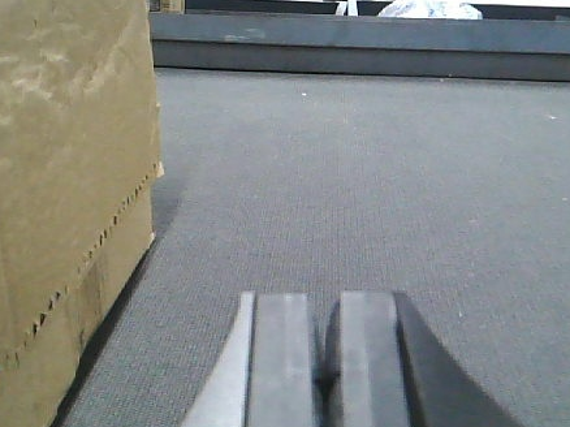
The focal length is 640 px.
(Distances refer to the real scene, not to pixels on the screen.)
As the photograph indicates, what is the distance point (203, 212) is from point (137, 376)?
0.641 feet

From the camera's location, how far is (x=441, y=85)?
887mm

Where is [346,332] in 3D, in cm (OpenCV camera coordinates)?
(0.9, 1.8, 9.9)

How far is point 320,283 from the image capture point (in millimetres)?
422

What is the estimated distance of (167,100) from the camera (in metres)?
0.816

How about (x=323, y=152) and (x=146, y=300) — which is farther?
(x=323, y=152)

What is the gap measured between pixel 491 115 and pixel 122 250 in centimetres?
52.4

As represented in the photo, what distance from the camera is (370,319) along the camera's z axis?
10.2cm

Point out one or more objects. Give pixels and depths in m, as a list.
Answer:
- plain brown box (24, 172): 0.258 m

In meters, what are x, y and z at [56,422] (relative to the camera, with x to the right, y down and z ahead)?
(-0.104, 0.095, 0.315)

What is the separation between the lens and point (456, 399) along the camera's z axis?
8.4cm

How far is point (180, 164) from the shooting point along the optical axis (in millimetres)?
618

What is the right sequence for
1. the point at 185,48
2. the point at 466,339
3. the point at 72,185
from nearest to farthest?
the point at 72,185 < the point at 466,339 < the point at 185,48

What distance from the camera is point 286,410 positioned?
0.280ft

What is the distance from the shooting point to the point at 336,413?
3.38 inches

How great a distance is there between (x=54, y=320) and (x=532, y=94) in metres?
0.728

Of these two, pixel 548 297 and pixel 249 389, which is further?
pixel 548 297

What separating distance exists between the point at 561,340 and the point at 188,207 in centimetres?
29.7
